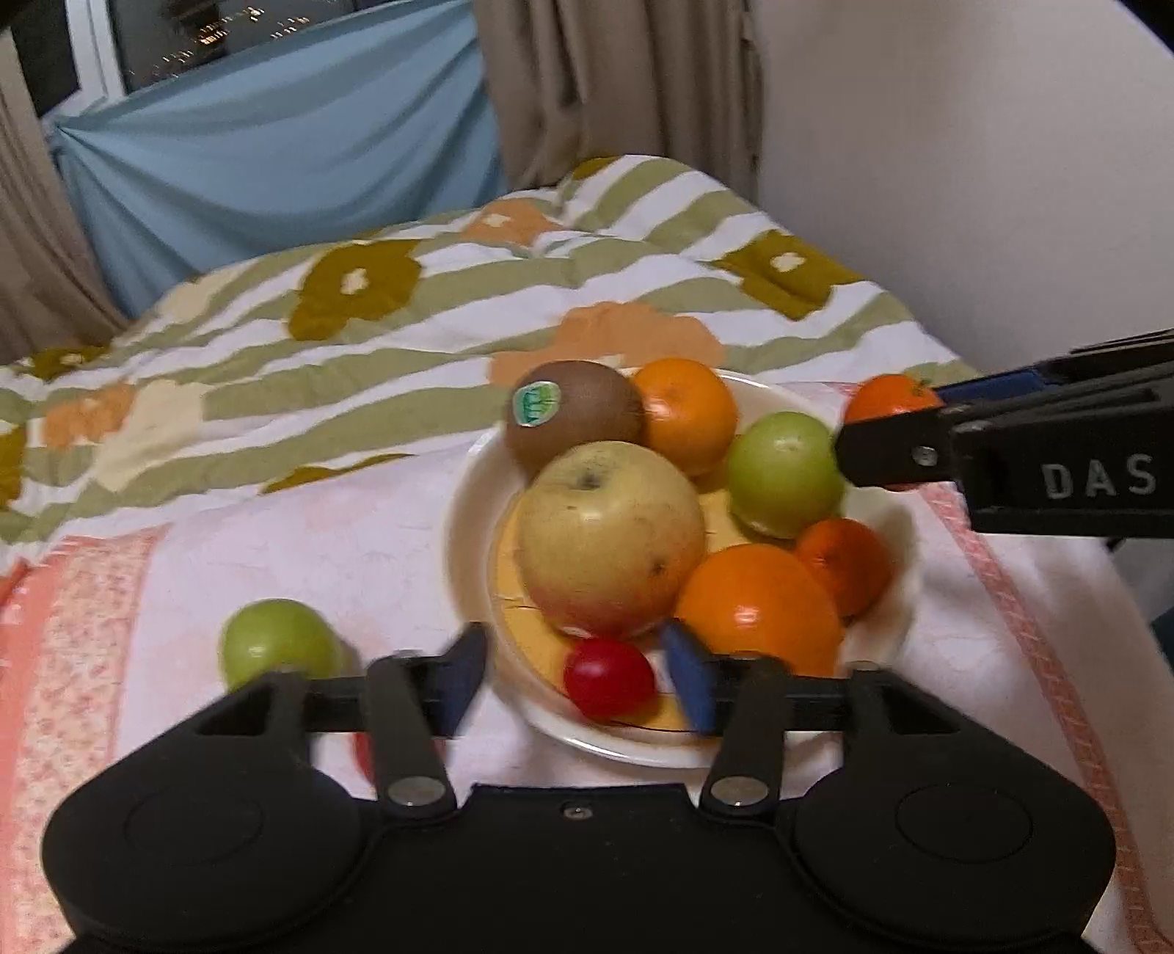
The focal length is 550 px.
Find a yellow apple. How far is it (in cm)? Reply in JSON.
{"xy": [609, 525], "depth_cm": 17.6}
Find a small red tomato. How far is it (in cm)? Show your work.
Location: (609, 677)
Endpoints: (588, 638), (626, 714)
Size in the image = sqrt((626 - 588)^2 + (714 - 638)^2) = 85 px
True size: about 2.9 cm
Distance = focal length * true size / size in the image = 550 * 2.9 / 85 = 18.8 cm
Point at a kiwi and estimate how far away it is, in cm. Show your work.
Location: (564, 405)
Endpoints: (506, 432), (635, 388)
Size in the image = sqrt((635 - 506)^2 + (432 - 388)^2) = 136 px
True size: about 5.9 cm
Distance = focal length * true size / size in the image = 550 * 5.9 / 136 = 23.9 cm
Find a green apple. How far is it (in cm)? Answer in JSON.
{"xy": [784, 481], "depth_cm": 20.7}
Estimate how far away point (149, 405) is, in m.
0.69
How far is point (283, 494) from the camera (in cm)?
29.9
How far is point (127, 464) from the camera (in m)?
0.62
